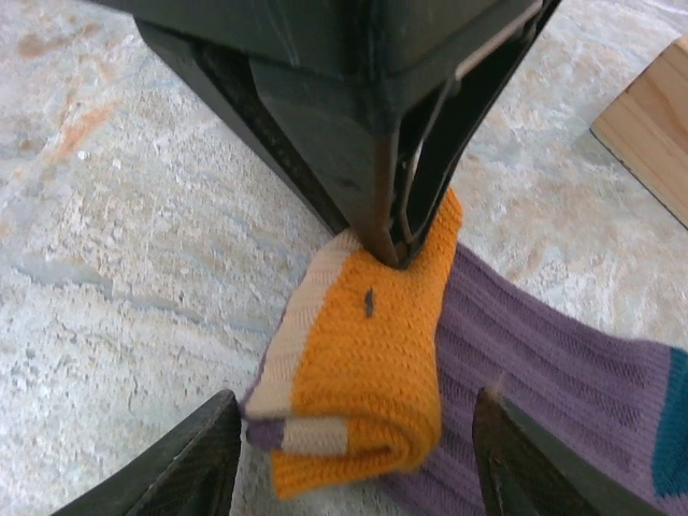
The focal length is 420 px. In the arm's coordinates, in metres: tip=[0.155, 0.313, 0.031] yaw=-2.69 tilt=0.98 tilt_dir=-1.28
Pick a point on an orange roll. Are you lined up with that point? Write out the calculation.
Orange roll: pixel (371, 367)
Spot straight below the gripper: (357, 412)
Gap right in the image ≈ 0.000 m
Gap up in the image ≈ 0.008 m
Image right, in the arm's axes = (cos(yaw), sin(yaw)) = (cos(-2.69), sin(-2.69)) = (-0.900, -0.436)
Image up, in the arm's axes = (-sin(yaw), cos(yaw)) = (0.436, -0.900)
Move = gap right * image right + gap up * image up = 0.000 * (-0.900, -0.436) + 0.008 * (0.436, -0.900) = (0.003, -0.007) m
New position = tip + move = (0.155, 0.313) + (0.003, -0.007) = (0.158, 0.306) m
Distance to move = sqrt(0.003^2 + (-0.007)^2) = 0.008 m
Lined up (within 0.02 m)? 0.008 < 0.02, so yes
